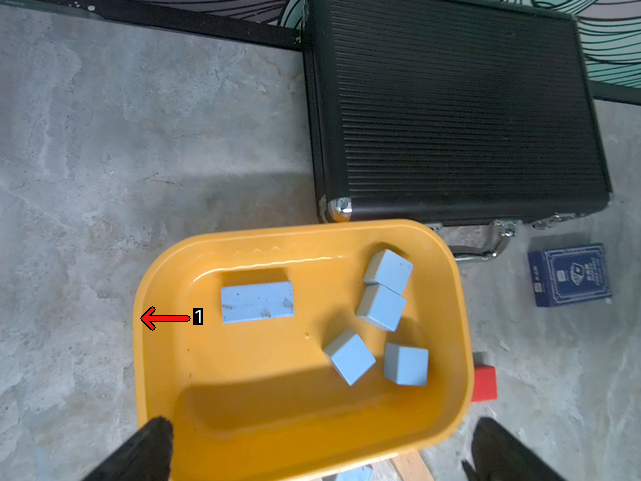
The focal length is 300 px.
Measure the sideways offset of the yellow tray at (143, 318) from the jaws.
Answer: left by 116 mm
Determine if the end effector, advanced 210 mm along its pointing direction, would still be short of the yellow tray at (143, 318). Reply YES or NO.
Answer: NO
